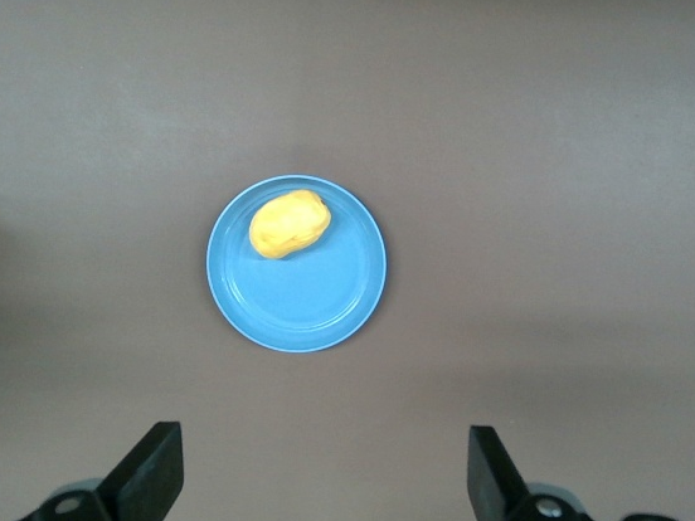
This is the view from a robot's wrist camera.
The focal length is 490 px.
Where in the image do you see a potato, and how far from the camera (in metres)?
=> (288, 224), 0.512m
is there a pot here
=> No
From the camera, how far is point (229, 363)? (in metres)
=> I'd say 0.578m.
